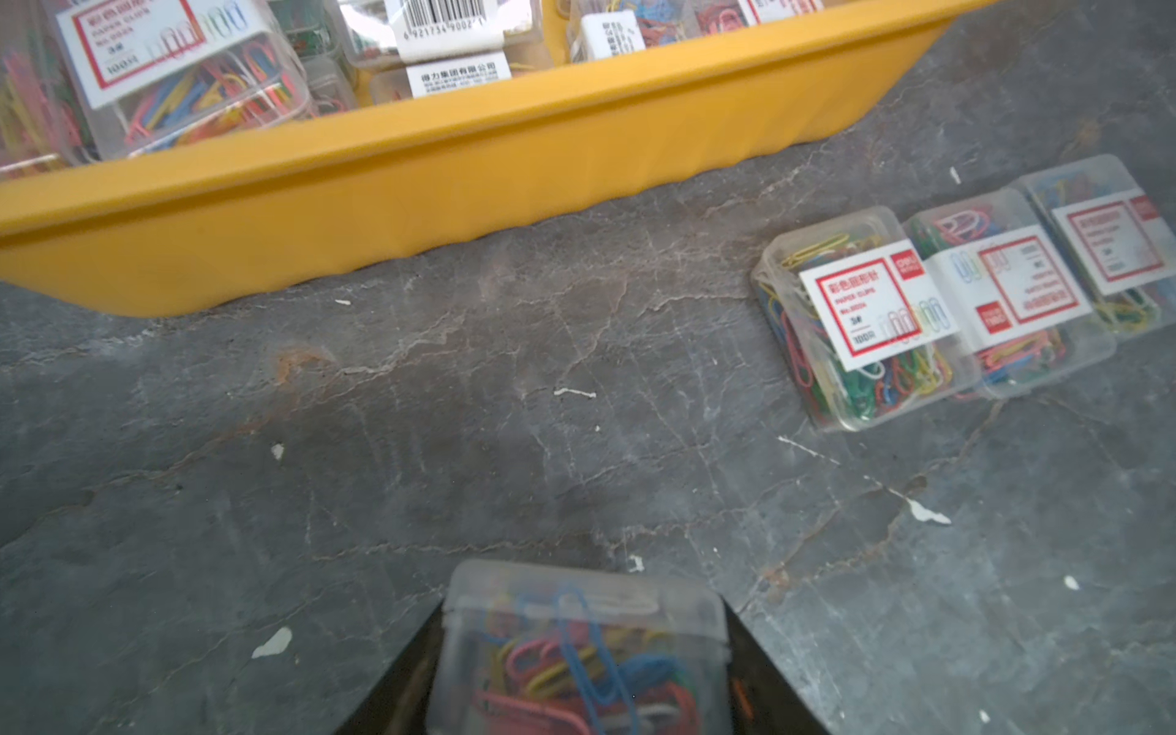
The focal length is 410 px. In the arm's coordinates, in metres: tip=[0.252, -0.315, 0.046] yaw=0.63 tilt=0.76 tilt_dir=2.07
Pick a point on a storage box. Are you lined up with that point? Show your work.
Storage box: pixel (444, 177)
Going straight down, the gripper lands at: (569, 573)
Offset right in the image ≈ -0.039 m
Offset up in the image ≈ 0.101 m
Image right, in the arm's axes = (cos(yaw), sin(yaw)) = (cos(0.63), sin(0.63)) = (0.808, 0.589)
Image up, in the arm's axes = (-sin(yaw), cos(yaw)) = (-0.589, 0.808)
Move = offset right × image right + offset up × image up = -0.039 × (0.808, 0.589) + 0.101 × (-0.589, 0.808) = (-0.091, 0.059) m
New position = tip + move = (0.252, -0.315) + (-0.091, 0.059) = (0.161, -0.256) m
Distance to move = √((-0.091)² + 0.059²) = 0.108 m
Lined up (within 0.02 m)? 0.108 ≥ 0.02, so no
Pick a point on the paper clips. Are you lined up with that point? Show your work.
Paper clips: pixel (179, 82)
Going straight down, the gripper lands at: (569, 573)
Offset right in the image ≈ -0.111 m
Offset up in the image ≈ 0.124 m
Image right, in the arm's axes = (cos(yaw), sin(yaw)) = (cos(0.63), sin(0.63)) = (0.808, 0.589)
Image up, in the arm's axes = (-sin(yaw), cos(yaw)) = (-0.589, 0.808)
Move = offset right × image right + offset up × image up = -0.111 × (0.808, 0.589) + 0.124 × (-0.589, 0.808) = (-0.163, 0.035) m
New position = tip + move = (0.252, -0.315) + (-0.163, 0.035) = (0.089, -0.280) m
Distance to move = √((-0.163)² + 0.035²) = 0.167 m
Lined up (within 0.02 m)? 0.167 ≥ 0.02, so no
